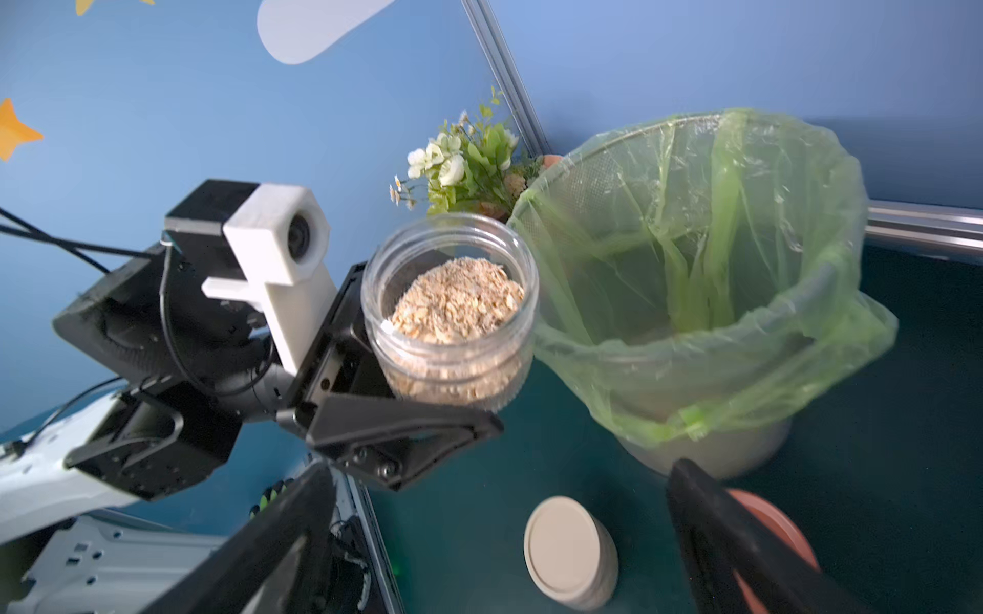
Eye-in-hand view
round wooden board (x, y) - Not visible
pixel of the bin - [770, 329]
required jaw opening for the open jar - 7.5 cm
